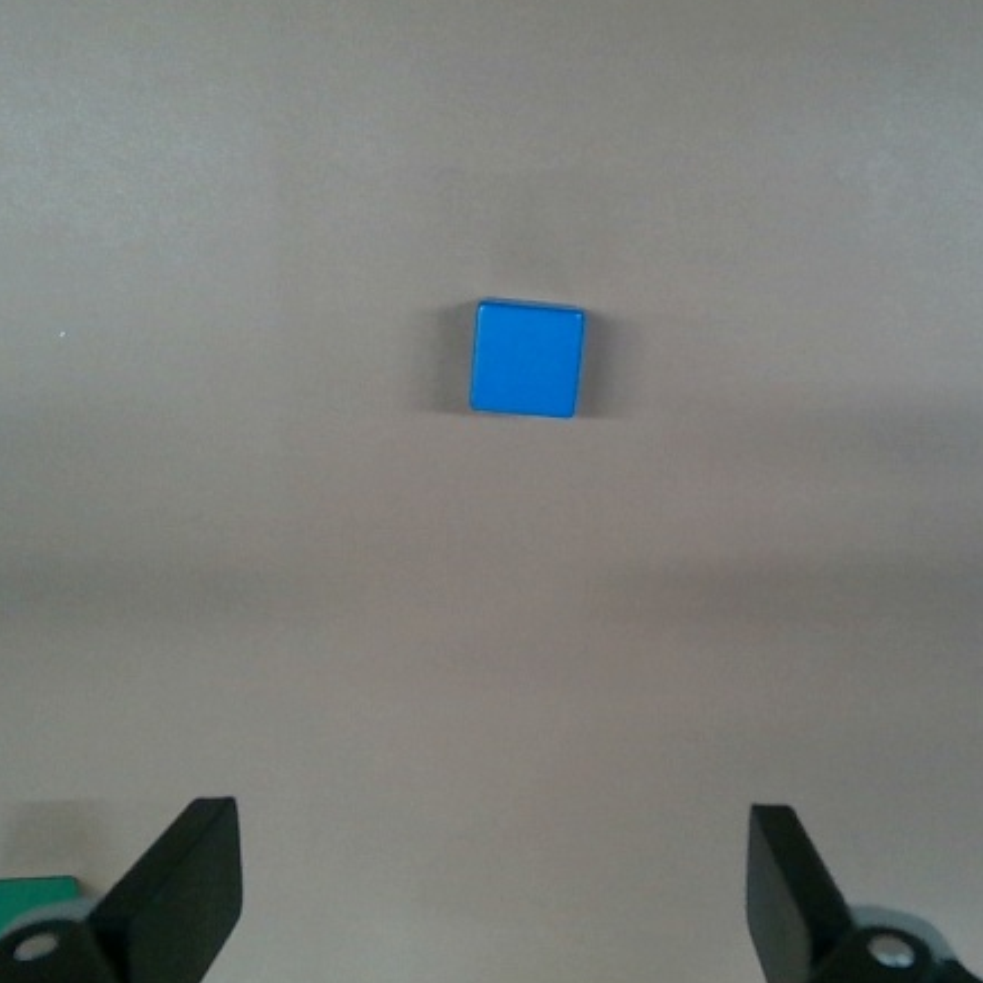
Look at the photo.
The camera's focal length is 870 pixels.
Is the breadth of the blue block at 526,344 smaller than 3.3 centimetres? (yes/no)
no
